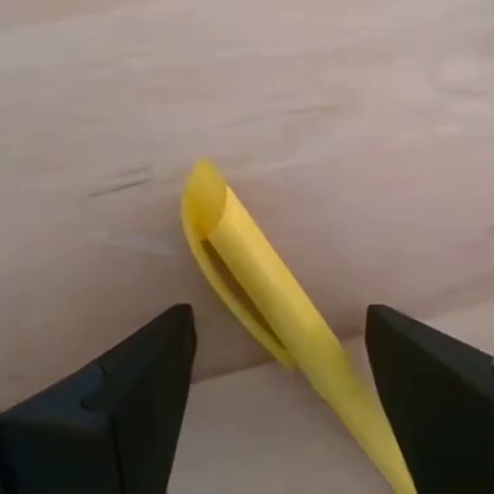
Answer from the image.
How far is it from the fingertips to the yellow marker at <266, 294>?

Approximately 1.8 centimetres.

